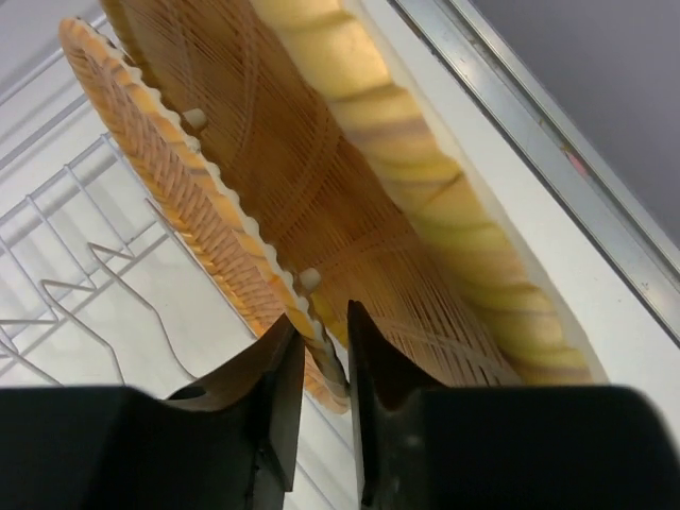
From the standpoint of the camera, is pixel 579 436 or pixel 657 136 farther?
pixel 657 136

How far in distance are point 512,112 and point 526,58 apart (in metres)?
0.04

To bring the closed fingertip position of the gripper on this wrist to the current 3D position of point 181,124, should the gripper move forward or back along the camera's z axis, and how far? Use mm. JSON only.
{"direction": "back", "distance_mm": 51}

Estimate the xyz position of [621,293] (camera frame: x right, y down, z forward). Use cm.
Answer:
(18.0, 2.3, 26.8)

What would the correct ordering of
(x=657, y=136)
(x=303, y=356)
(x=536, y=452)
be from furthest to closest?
(x=657, y=136)
(x=303, y=356)
(x=536, y=452)

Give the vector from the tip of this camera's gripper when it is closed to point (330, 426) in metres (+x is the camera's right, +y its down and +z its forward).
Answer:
(-0.002, 0.087, 0.116)

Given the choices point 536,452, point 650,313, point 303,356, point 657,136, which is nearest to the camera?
point 536,452

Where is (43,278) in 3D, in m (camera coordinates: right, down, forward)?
(-0.198, 0.014, 0.275)

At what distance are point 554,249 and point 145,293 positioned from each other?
0.879ft

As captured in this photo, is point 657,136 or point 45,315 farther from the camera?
point 45,315

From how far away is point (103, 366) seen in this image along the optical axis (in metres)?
0.27

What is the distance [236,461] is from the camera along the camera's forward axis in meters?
0.05

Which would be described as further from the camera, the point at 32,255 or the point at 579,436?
the point at 32,255

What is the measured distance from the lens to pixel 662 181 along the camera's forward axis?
0.26 m

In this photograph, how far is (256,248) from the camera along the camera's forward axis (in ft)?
0.33

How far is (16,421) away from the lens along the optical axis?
3.2cm

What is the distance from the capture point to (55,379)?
0.27 meters

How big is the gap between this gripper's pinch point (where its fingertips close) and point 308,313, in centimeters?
3.7

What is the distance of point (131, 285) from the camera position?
0.27m

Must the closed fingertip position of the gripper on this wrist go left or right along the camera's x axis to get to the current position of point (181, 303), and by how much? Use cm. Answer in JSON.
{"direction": "left", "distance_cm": 9.9}

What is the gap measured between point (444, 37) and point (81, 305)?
0.30 meters

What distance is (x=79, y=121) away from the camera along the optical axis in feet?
0.93

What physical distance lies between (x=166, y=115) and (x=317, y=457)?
231 mm

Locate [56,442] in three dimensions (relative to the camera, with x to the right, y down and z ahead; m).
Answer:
(-0.021, 0.014, 0.031)

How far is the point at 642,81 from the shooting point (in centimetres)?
23.0

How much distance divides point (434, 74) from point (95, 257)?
0.26 metres

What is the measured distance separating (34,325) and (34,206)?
0.259ft
